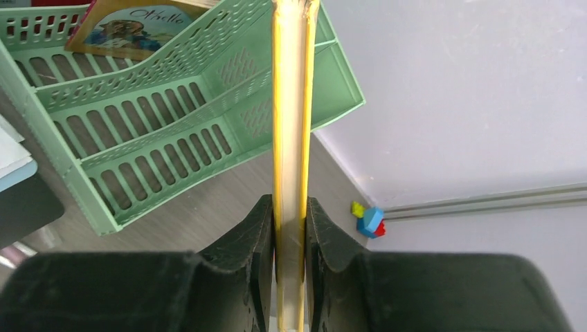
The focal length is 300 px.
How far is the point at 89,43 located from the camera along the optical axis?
37.4cm

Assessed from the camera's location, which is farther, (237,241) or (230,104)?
(230,104)

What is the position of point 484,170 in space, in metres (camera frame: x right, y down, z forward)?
(0.405, 0.007, 0.634)

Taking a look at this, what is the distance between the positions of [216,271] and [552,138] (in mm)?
680

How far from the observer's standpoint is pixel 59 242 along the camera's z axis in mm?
344

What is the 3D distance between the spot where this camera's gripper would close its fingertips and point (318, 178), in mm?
550

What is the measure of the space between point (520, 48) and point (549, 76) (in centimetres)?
6.7

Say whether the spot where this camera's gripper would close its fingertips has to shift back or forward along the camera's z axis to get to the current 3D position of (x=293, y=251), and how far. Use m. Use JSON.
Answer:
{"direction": "back", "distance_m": 0.032}

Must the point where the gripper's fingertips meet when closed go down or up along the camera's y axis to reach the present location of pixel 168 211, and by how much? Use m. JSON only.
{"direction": "down", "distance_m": 0.049}

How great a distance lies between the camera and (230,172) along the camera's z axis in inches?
20.99

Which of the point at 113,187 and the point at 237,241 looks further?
the point at 113,187

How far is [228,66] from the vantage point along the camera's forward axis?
1.521ft

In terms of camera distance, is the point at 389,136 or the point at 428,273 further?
the point at 389,136

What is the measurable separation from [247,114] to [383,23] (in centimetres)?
28.4

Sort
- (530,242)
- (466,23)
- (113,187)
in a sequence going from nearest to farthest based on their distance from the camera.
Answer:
(113,187) < (466,23) < (530,242)

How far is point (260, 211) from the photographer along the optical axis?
0.115 metres

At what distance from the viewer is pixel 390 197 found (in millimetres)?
816

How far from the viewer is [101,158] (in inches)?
14.08

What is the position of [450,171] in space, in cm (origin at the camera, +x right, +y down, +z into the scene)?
(35.1, 1.1, 67.4)

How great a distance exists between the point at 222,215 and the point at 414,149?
0.442 m

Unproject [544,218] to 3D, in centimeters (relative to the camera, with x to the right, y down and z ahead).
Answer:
(49.5, 10.3, 58.8)

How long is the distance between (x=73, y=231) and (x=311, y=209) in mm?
373

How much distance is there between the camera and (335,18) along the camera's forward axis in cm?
54.3

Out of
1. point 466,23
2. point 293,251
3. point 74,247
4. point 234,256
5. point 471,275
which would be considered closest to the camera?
point 471,275

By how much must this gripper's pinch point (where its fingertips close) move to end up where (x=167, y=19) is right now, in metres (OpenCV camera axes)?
(-0.140, -0.183, 0.184)

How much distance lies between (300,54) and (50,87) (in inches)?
13.23

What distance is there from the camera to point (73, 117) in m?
0.384
